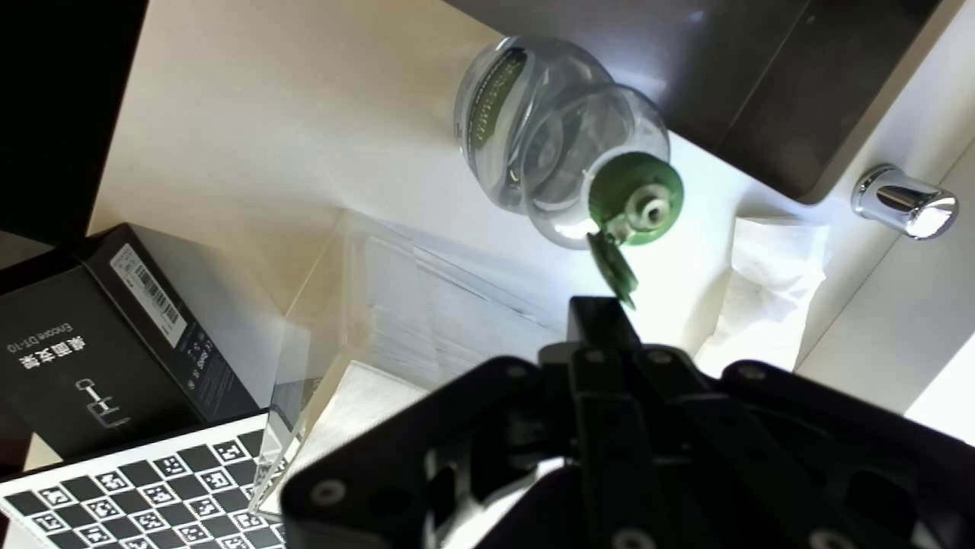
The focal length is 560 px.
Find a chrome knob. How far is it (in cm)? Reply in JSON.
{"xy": [902, 203], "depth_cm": 43.4}
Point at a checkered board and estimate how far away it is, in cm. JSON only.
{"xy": [152, 489], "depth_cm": 34.8}
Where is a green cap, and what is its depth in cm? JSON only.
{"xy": [632, 191], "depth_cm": 17.6}
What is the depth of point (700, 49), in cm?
55.9
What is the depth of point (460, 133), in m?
0.355
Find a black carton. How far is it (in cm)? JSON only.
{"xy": [115, 342], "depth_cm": 31.7}
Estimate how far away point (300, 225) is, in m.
0.379
